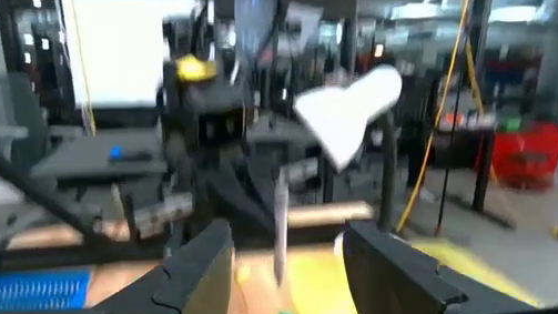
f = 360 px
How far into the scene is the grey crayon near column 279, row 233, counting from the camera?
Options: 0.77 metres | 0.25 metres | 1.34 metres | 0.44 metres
0.25 metres
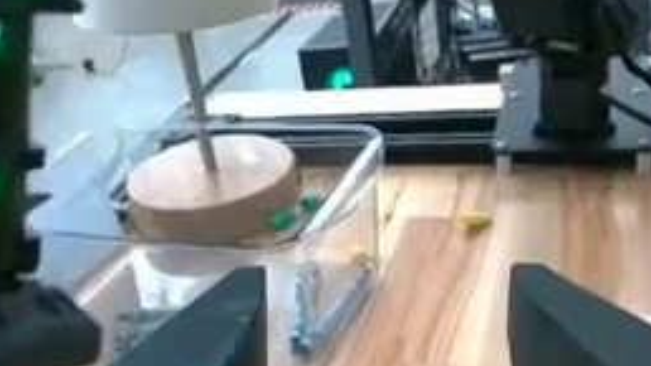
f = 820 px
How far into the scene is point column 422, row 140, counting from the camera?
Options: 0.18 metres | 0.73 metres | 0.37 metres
0.73 metres
